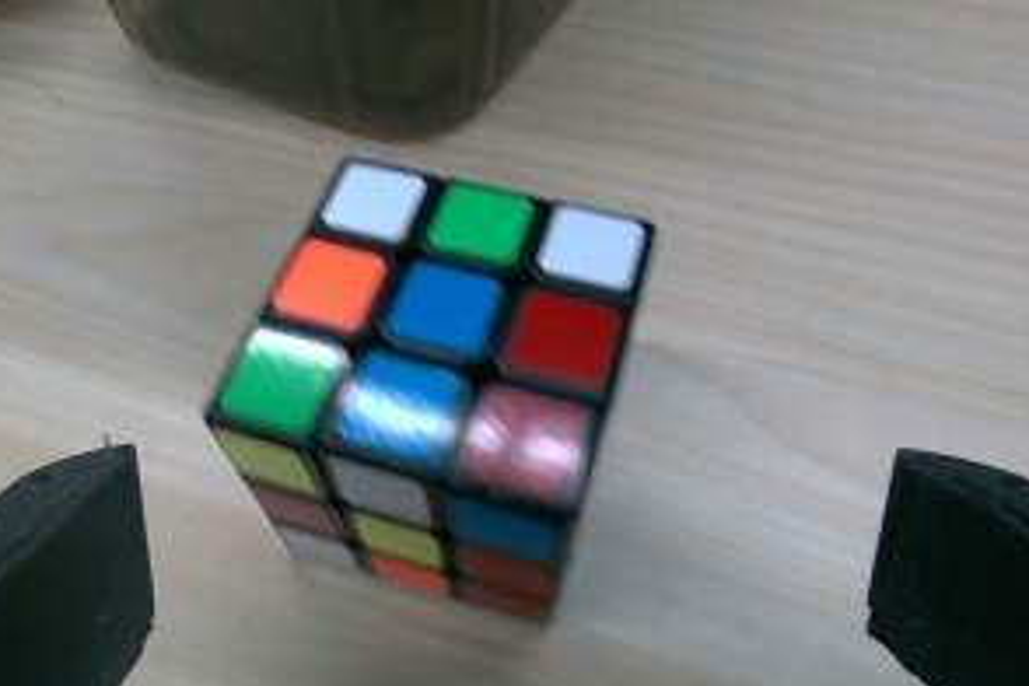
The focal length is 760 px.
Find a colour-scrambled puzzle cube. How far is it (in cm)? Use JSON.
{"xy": [411, 400], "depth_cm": 11.0}
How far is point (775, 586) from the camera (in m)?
0.15
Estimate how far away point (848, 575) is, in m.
0.15
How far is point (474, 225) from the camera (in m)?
0.12
